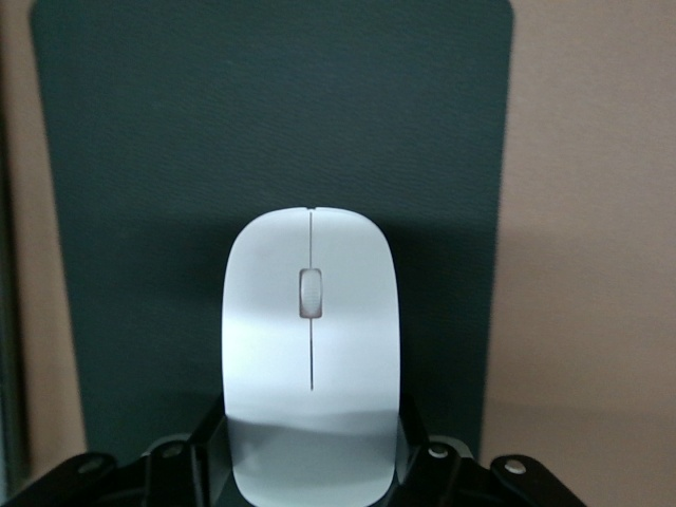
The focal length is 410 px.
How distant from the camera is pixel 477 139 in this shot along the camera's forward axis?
0.142 metres

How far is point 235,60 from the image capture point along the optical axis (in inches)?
5.46

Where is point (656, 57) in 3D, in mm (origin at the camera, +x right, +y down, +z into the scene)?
(106, -67, 137)

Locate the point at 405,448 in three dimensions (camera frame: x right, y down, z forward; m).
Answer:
(0.019, 0.056, 0.121)

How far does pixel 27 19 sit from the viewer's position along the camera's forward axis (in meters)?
0.138

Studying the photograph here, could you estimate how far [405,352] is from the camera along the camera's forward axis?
0.157m

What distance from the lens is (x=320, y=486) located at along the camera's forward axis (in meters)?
0.133

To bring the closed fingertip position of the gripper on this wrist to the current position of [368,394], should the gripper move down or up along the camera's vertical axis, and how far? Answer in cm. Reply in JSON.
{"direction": "up", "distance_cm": 1.9}

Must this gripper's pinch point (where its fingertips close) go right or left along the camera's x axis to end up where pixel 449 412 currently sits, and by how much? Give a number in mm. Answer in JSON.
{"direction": "right", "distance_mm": 53}

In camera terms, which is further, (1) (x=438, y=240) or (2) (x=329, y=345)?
(1) (x=438, y=240)

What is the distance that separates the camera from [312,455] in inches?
5.13

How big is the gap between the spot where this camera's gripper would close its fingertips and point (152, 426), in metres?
0.067

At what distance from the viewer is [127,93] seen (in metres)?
0.142

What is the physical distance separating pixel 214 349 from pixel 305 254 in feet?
0.198

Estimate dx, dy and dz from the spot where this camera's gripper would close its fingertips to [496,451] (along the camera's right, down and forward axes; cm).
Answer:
(7.4, 1.7, 0.2)

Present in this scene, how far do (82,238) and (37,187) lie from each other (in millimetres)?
24

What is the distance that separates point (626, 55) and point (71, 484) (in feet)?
0.682

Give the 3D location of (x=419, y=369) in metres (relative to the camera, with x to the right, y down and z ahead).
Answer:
(0.030, 0.043, 0.159)

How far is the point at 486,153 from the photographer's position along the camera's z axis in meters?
0.143

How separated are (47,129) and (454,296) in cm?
15.9

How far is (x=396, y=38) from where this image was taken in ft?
0.448

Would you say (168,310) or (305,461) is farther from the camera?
(168,310)

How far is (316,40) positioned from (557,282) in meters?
0.122

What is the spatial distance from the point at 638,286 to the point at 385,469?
0.376ft
